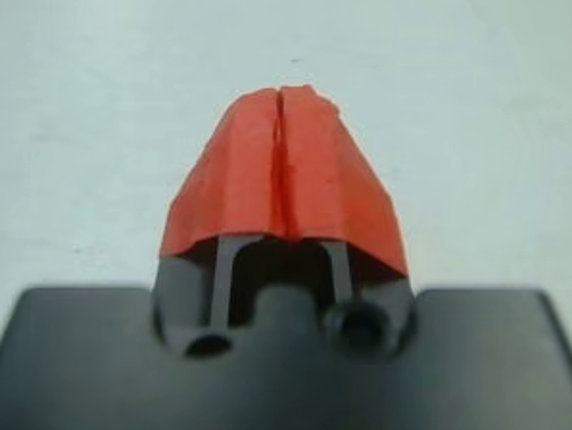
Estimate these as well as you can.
Query: Depth estimate for the spot at (x=549, y=16), please.
A) 1472 mm
B) 339 mm
C) 706 mm
Result: B)
Query: Depth estimate for the spot at (x=515, y=96), please.
A) 2195 mm
B) 527 mm
C) 259 mm
D) 1076 mm
Result: C)
Query: Depth estimate for the spot at (x=425, y=204), please.
A) 365 mm
B) 191 mm
C) 1333 mm
D) 698 mm
Result: B)
Query: Depth estimate for the spot at (x=369, y=41), please.
A) 289 mm
B) 463 mm
C) 741 mm
Result: A)
Query: Depth estimate for the spot at (x=183, y=64), please.
A) 877 mm
B) 253 mm
C) 471 mm
Result: B)
Query: Depth estimate for the spot at (x=143, y=177), please.
A) 99 mm
B) 190 mm
Result: B)
Query: Tell me how far into the scene the spot at (x=534, y=175) sits, measured from the camera.
A) 395 mm
B) 113 mm
C) 211 mm
Result: C)
Query: how far between the spot at (x=425, y=204) and the spot at (x=369, y=41)
A) 130 mm
B) 206 mm
C) 82 mm
Result: A)
